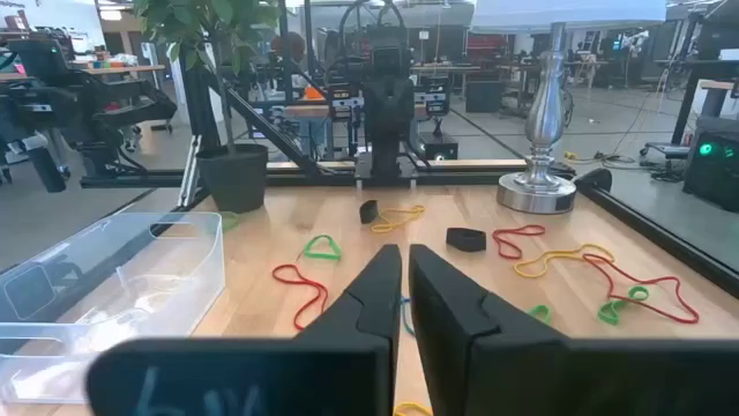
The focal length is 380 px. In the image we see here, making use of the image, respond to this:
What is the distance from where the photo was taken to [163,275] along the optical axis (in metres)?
0.453

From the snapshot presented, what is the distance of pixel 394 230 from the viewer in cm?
57.0

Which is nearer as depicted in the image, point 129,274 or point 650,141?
point 129,274

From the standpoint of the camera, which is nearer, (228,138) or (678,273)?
(678,273)

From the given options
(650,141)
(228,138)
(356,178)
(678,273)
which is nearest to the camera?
(678,273)

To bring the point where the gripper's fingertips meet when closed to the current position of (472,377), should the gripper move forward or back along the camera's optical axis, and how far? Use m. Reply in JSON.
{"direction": "back", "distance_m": 0.046}

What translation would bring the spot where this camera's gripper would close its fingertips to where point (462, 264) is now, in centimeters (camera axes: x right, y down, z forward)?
(10.8, 5.2, 36.6)

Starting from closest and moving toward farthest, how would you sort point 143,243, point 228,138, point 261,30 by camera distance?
point 143,243
point 261,30
point 228,138

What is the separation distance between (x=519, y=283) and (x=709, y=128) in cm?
343.0

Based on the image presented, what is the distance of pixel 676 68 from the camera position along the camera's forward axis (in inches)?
151.43

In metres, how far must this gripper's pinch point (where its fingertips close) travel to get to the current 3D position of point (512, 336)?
0.051

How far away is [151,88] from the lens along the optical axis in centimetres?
87.6

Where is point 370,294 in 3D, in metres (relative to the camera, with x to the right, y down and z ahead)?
(0.000, 0.017, 0.075)

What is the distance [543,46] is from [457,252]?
1.157ft

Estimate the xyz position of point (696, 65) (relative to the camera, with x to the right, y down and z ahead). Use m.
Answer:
(2.828, -1.232, 3.208)

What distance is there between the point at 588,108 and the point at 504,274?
4773 millimetres

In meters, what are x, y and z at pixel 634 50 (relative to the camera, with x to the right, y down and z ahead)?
(2.979, -1.770, 4.166)

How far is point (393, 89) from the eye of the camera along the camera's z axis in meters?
0.560

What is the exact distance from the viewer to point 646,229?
0.542m

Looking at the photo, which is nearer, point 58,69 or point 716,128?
point 58,69

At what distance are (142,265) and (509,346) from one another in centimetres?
52.7

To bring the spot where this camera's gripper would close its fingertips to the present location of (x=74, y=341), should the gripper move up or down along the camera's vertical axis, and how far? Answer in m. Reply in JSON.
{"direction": "down", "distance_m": 0.073}

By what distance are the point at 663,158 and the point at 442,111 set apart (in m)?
3.596

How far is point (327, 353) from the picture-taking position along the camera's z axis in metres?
0.035

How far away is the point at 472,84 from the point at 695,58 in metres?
1.909

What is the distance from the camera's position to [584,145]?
12.059 ft

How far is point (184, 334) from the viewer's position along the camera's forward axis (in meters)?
0.349
